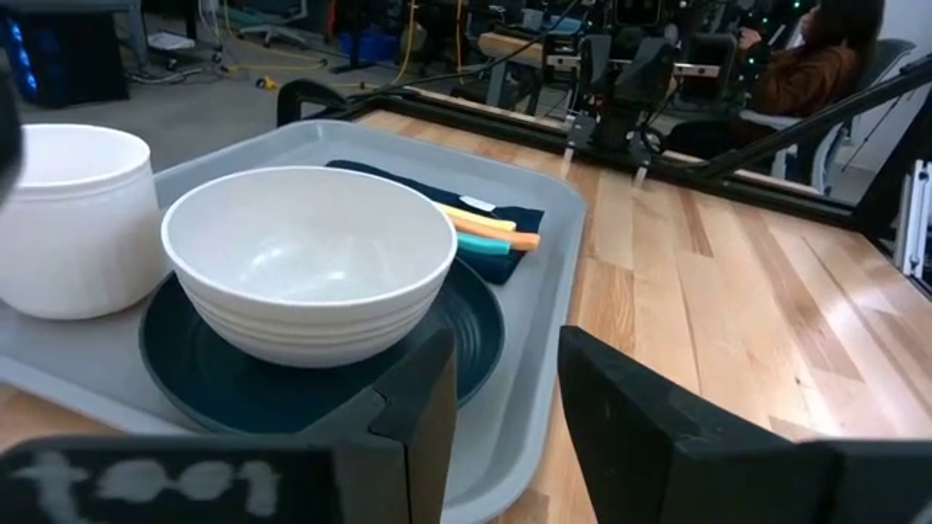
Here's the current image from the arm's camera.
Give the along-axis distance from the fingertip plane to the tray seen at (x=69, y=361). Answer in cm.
Roughly 11.6 centimetres.

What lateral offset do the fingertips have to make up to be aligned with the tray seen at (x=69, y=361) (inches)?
Looks like 8.7 inches left.

